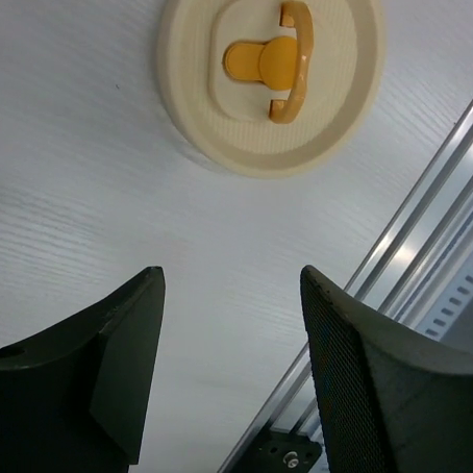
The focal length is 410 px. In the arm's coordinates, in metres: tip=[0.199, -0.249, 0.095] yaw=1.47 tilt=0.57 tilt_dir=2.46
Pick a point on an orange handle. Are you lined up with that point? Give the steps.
Orange handle: pixel (303, 58)
Going straight down, the gripper lands at: (179, 201)
Offset right in the picture: about 0.054 m
Offset up in the picture: about 0.072 m
Picture right, in the arm's axes = (cos(yaw), sin(yaw)) = (cos(1.47), sin(1.47)) = (0.101, 0.995)
Picture up, in the arm's axes = (-sin(yaw), cos(yaw)) = (-0.995, 0.101)
Move = offset right * picture right + offset up * picture up = 0.054 * (0.101, 0.995) + 0.072 * (-0.995, 0.101) = (-0.066, 0.061) m
Goal = tip + move = (0.199, -0.249) + (-0.066, 0.061) = (0.133, -0.188) m
Length of the move = sqrt((-0.066)^2 + 0.061^2) = 0.090 m
Lined up (within 0.02 m)? 0.090 >= 0.02, so no
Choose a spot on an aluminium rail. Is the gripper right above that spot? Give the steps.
Aluminium rail: pixel (450, 171)
Going straight down, the gripper lands at: (179, 201)
Offset right in the picture: about 0.194 m
Offset up in the picture: about -0.003 m
Picture right, in the arm's axes = (cos(yaw), sin(yaw)) = (cos(1.47), sin(1.47)) = (0.101, 0.995)
Picture up, in the arm's axes = (-sin(yaw), cos(yaw)) = (-0.995, 0.101)
Move = offset right * picture right + offset up * picture up = 0.194 * (0.101, 0.995) + (-0.003) * (-0.995, 0.101) = (0.023, 0.193) m
Goal = tip + move = (0.199, -0.249) + (0.023, 0.193) = (0.222, -0.056) m
Length of the move = sqrt(0.023^2 + 0.193^2) = 0.194 m
Lined up (within 0.02 m)? 0.194 >= 0.02, so no
